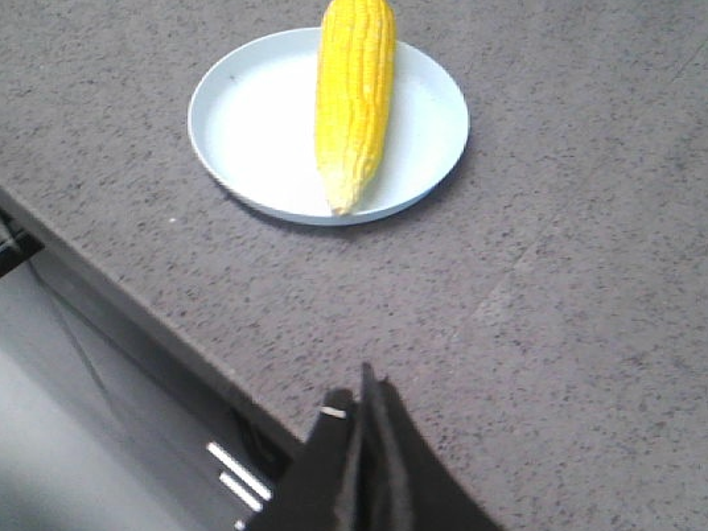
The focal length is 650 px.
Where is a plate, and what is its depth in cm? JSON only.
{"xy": [252, 107], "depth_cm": 45.2}
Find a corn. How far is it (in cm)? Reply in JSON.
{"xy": [358, 25], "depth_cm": 42.6}
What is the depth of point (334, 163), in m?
0.371
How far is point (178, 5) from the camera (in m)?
0.526
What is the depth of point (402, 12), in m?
0.539
